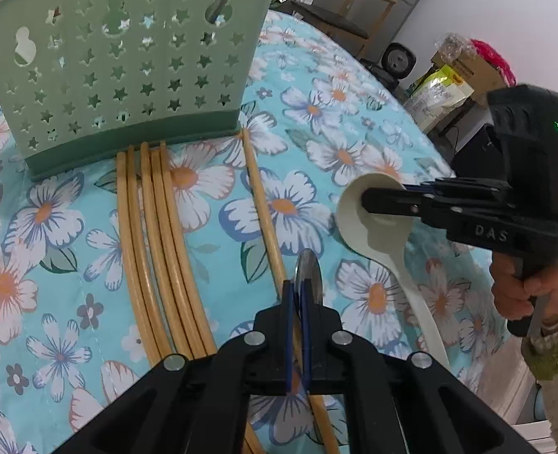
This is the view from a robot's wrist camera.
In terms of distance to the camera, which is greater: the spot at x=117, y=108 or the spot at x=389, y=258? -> the spot at x=389, y=258
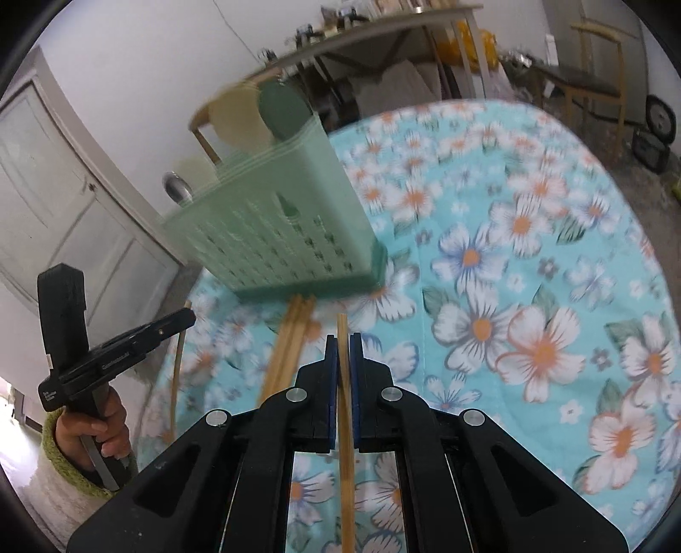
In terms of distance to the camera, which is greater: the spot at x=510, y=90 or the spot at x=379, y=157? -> the spot at x=510, y=90
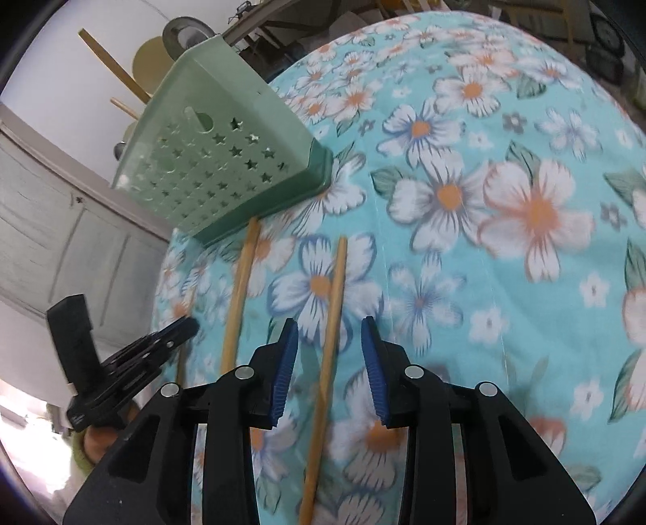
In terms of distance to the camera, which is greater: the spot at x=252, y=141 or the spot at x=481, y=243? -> the spot at x=252, y=141
